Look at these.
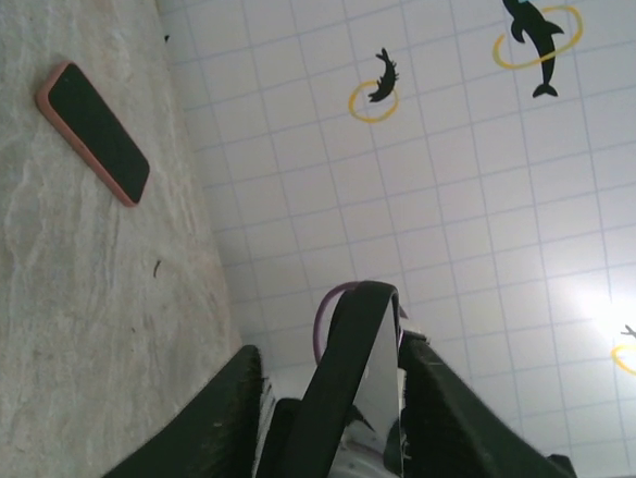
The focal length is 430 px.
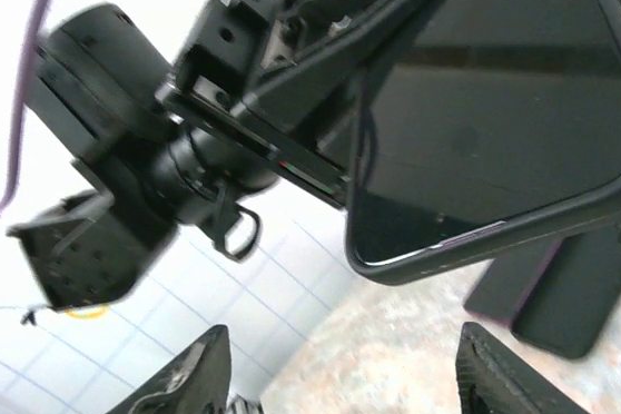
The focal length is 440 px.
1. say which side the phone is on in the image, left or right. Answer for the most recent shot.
right
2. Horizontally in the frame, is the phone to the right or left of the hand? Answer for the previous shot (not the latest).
left
